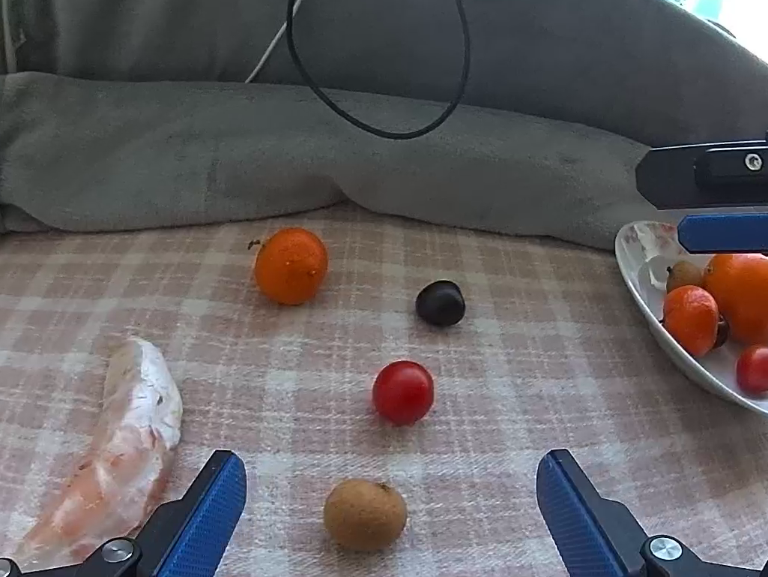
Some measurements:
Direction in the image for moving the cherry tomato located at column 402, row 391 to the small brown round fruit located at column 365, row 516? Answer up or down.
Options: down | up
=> down
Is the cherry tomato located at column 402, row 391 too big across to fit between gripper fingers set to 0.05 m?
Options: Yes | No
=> No
